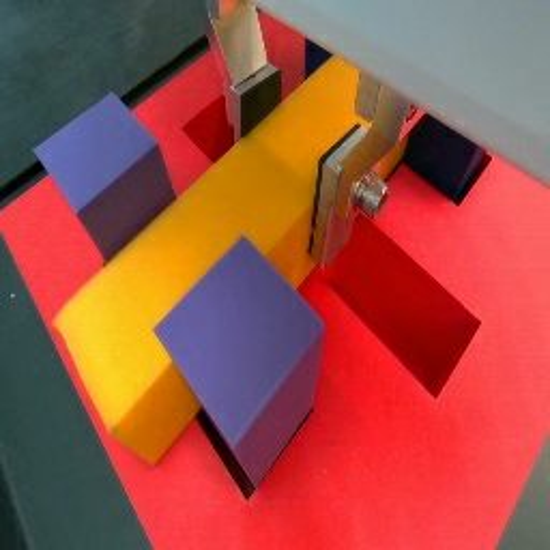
the purple post @ [108, 166] depth from viewpoint: 106 mm
point [256, 166] depth from viewpoint: 129 mm
point [355, 301] depth from viewpoint: 193 mm
point [29, 490] depth from viewpoint: 169 mm
point [218, 331] depth from viewpoint: 80 mm
